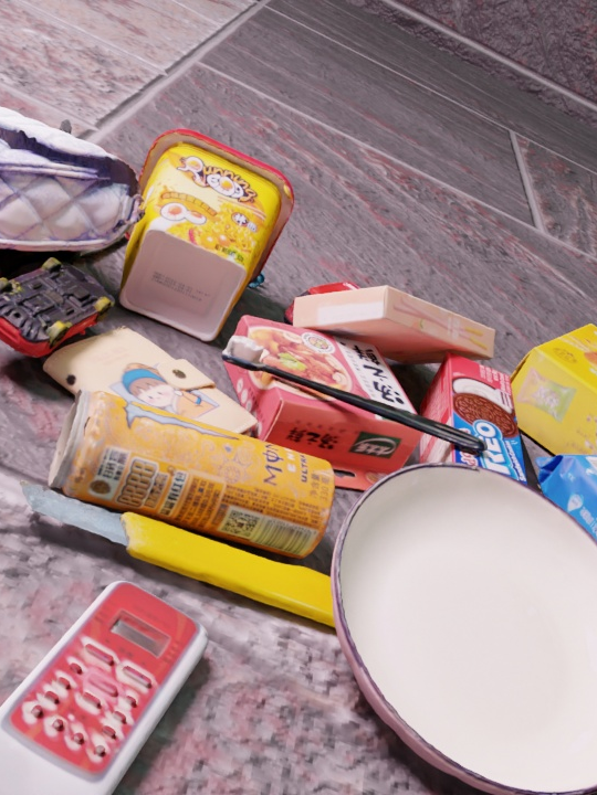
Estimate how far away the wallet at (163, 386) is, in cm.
63.1
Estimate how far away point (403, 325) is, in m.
0.766
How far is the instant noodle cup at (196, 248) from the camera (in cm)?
75.3
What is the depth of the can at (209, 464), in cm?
54.8
